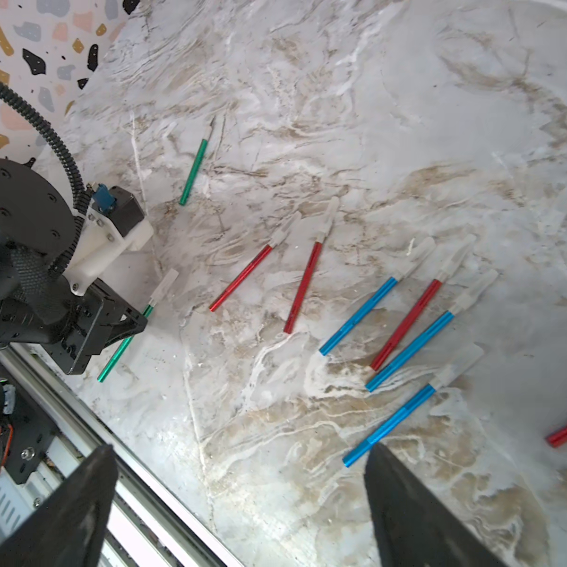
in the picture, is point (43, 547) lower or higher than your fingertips In the picture, point (43, 547) appears lower than the fingertips.
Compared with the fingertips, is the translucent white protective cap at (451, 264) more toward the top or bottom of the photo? The translucent white protective cap at (451, 264) is closer to the top edge than the fingertips.
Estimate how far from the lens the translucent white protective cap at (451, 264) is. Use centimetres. Somewhere near 28.3 cm.
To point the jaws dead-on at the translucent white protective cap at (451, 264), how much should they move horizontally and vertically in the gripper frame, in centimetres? The gripper should go 18.5 cm right and 2.6 cm down.
